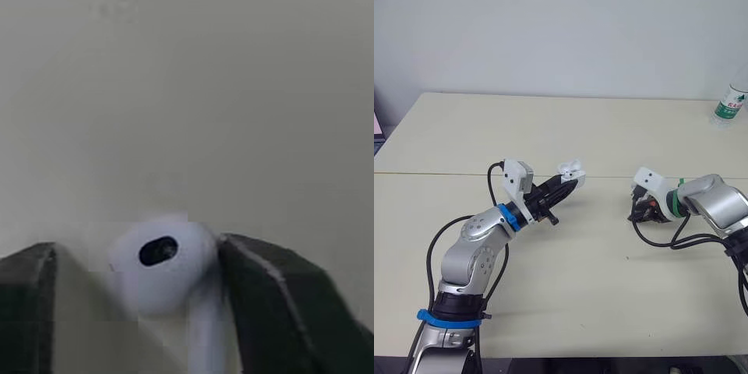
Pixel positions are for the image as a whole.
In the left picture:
### Estimate the camera's range to the surface at (208, 236). A rough figure will do.
about 10 centimetres

### What depth would a depth sensor at the camera report for the loose earbud near (163, 267)? A rough figure will do.
about 10 centimetres

### Is the surface at (294, 321) further away from the camera than the surface at (138, 359)? Write 1 for yes and 0 for no.
0

### If you measured straight from the surface at (294, 321) to the loose earbud near (163, 267) with a ruler, what would you get? A rough figure will do.
about 3 centimetres

### From the surface at (124, 241), how far is the surface at (138, 359)? A rough figure will do.
about 2 centimetres

### Could you estimate how far the surface at (132, 143) is from the camera? A rough figure will do.
about 11 centimetres

